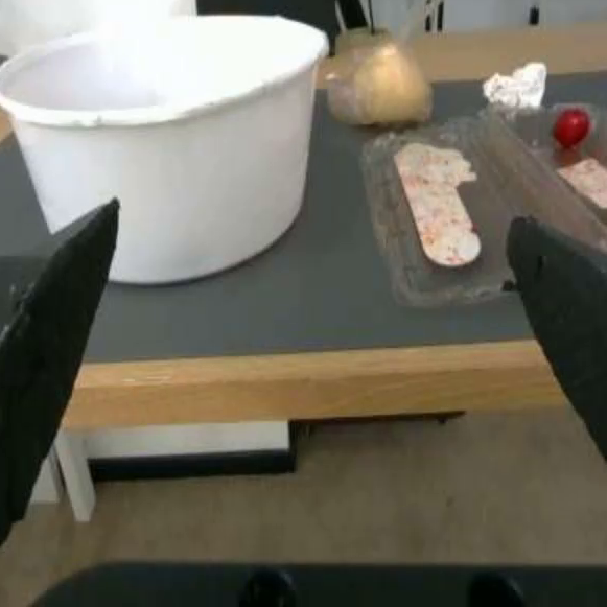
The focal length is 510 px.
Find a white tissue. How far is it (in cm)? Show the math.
Position in the image: (521, 88)
Endpoints: (483, 86), (544, 86)
Size in pixels = 544 − 483 = 61 px
True size ≈ 6.1 cm
Depth = focal length × true size ÷ size in pixels = 510 × 6.1 ÷ 61 = 51.0 cm
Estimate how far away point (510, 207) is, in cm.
36.1
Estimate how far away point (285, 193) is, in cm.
32.1
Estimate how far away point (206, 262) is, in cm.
30.1
